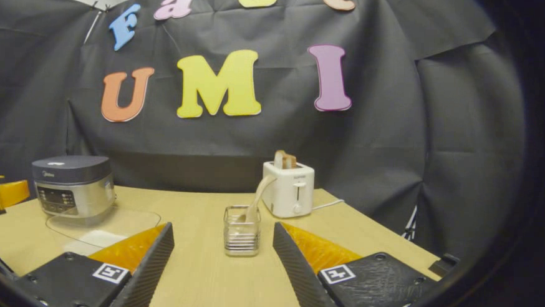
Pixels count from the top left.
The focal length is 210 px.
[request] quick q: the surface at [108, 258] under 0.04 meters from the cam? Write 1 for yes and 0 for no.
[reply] 0
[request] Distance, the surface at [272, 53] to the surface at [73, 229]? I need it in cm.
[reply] 95.0 centimeters
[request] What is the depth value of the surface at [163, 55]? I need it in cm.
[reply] 76.1 centimeters
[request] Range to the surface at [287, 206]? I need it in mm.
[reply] 557 millimeters
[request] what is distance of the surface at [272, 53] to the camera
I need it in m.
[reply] 0.748 meters
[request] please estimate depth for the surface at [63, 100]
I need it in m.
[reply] 0.659 meters
